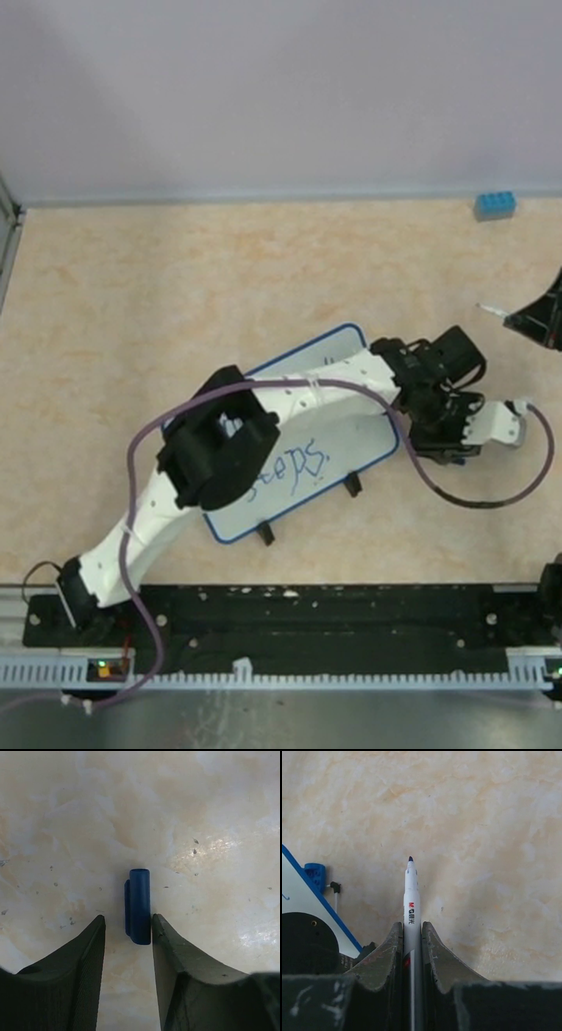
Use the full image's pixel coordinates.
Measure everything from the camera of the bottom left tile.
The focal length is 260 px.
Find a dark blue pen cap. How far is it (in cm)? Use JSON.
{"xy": [138, 902], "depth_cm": 14.0}
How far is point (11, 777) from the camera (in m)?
0.135
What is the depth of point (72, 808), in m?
0.138
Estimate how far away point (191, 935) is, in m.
0.154
